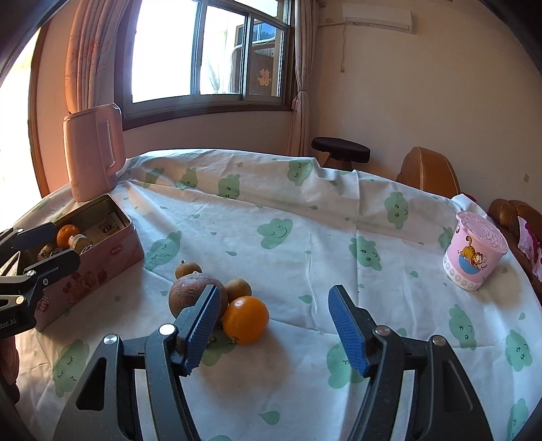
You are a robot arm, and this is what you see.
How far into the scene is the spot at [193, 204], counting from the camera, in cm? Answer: 32.3
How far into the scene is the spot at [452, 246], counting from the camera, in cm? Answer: 21.9
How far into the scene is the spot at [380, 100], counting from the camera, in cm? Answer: 166.6
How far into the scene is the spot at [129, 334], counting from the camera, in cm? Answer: 13.7
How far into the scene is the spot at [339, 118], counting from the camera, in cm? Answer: 202.6
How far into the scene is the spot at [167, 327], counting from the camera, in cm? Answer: 7.1
